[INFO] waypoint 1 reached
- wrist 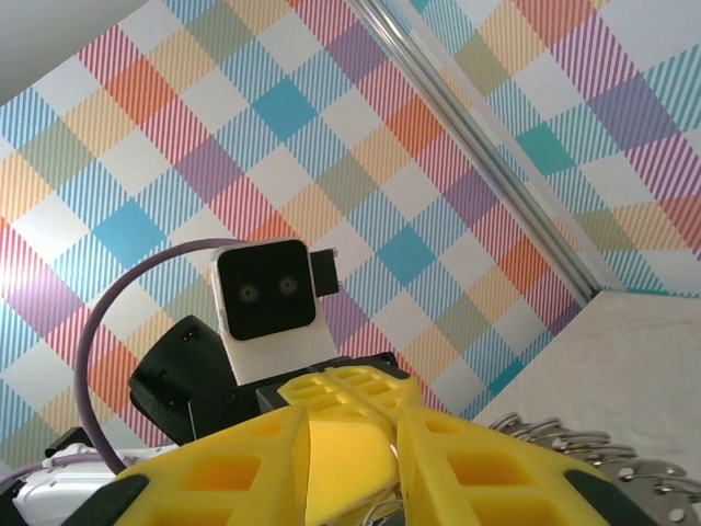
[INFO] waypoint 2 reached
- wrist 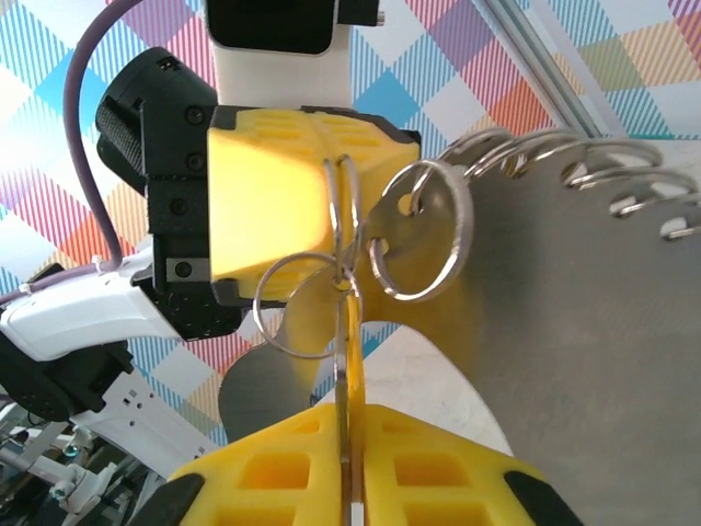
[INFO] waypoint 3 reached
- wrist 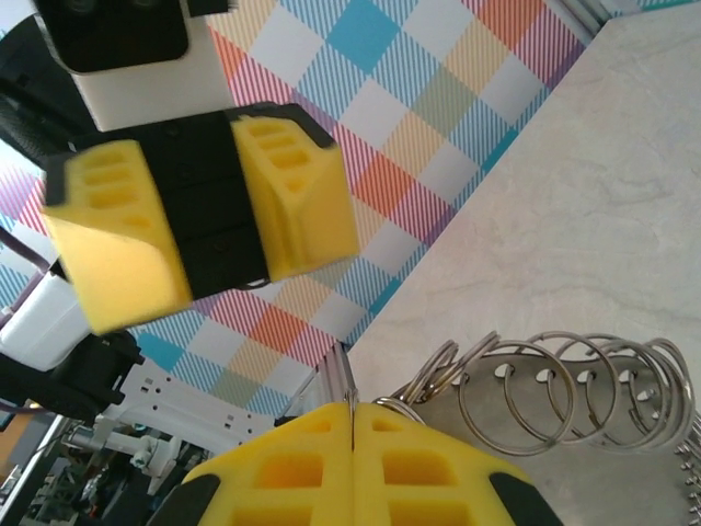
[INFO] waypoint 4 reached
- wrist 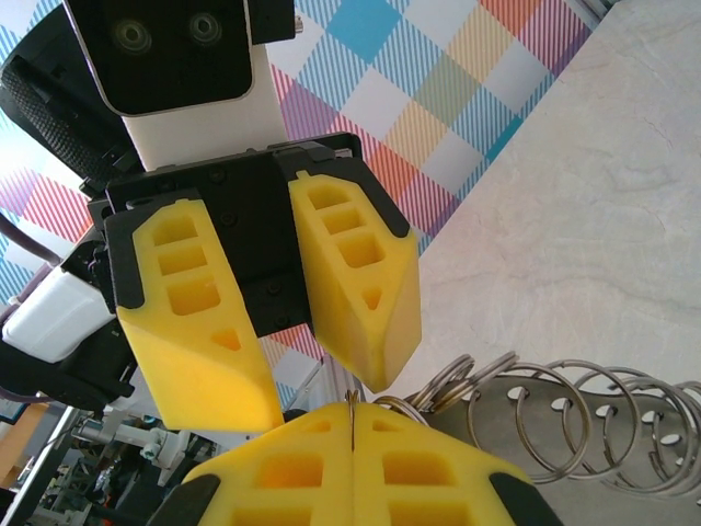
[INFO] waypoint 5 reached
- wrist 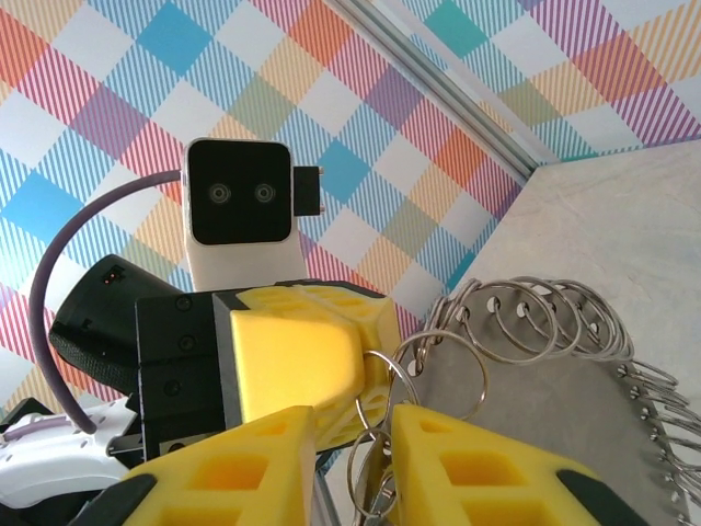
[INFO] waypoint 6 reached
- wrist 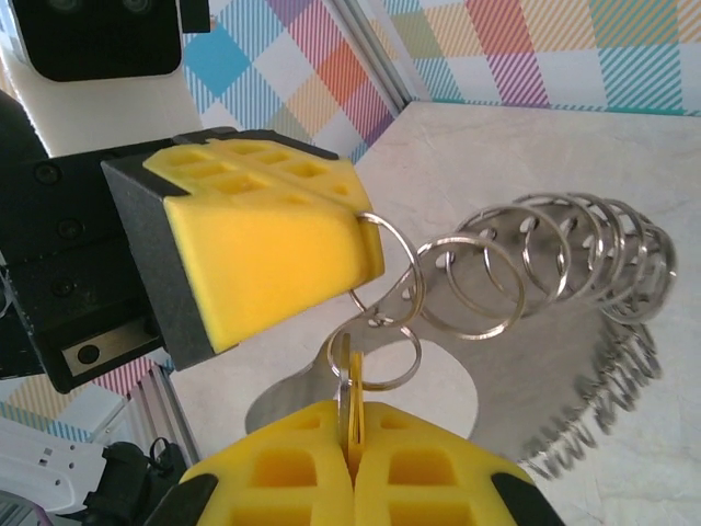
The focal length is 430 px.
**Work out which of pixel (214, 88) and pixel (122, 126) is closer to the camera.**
Pixel (122, 126) sits closer.

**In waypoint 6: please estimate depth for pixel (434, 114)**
Roughly 79.0 cm.

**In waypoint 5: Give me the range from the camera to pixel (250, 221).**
Close to 17.4 cm.

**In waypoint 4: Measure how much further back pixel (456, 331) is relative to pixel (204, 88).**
45.3 cm.

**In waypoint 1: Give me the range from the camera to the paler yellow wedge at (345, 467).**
Depth: 11.9 cm.

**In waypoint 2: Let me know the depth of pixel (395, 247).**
Close to 8.3 cm.

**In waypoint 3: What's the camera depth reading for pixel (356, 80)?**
Close to 69.9 cm.

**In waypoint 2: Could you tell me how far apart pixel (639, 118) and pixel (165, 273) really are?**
About 77.2 cm apart.

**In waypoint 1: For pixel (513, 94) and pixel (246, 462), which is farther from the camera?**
Looks like pixel (513, 94).

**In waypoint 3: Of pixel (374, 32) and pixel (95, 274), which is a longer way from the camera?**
Looks like pixel (374, 32).

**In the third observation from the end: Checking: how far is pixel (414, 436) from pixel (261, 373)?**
approx 3.1 cm

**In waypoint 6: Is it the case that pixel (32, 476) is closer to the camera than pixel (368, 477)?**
nope

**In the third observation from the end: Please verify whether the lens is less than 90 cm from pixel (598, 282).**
yep

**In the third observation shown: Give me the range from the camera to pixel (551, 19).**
71.1 cm.

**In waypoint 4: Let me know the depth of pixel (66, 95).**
17.8 cm.

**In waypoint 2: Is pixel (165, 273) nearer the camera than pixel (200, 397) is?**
yep

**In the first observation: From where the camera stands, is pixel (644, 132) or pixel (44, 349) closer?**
Pixel (644, 132).

